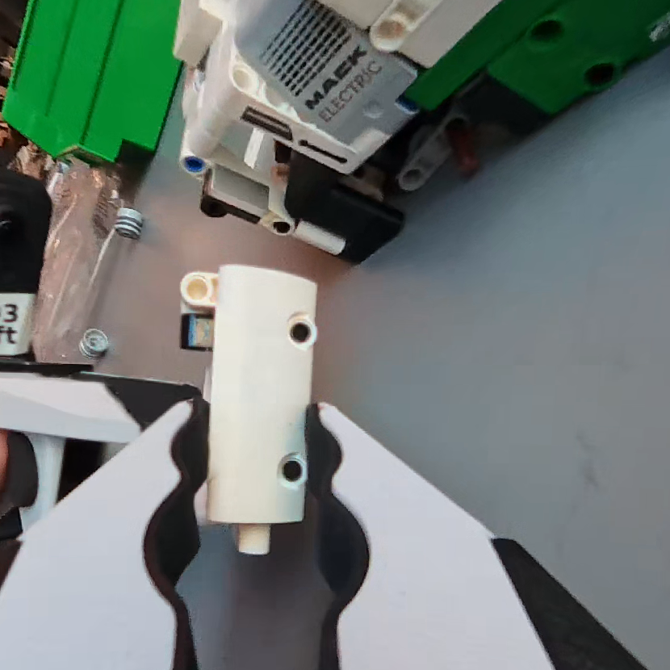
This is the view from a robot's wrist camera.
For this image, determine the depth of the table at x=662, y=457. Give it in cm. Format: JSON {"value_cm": 11.0}
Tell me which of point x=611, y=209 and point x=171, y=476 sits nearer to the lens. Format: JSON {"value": "point x=171, y=476"}
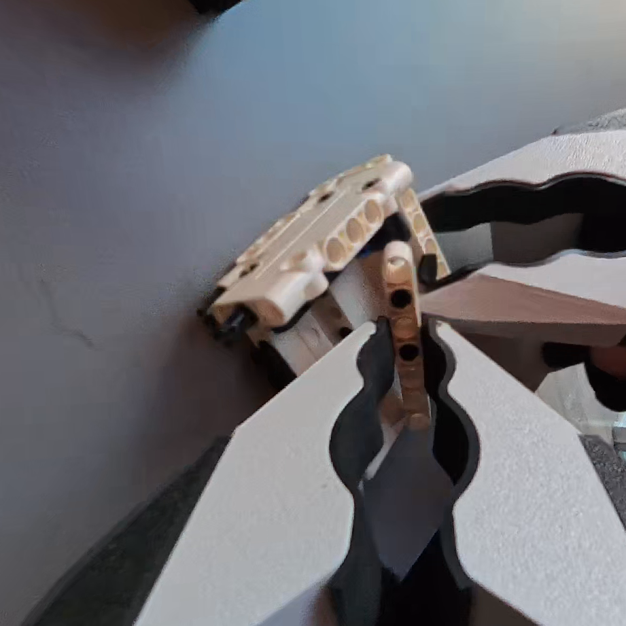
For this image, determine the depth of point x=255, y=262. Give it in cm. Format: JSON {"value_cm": 13.1}
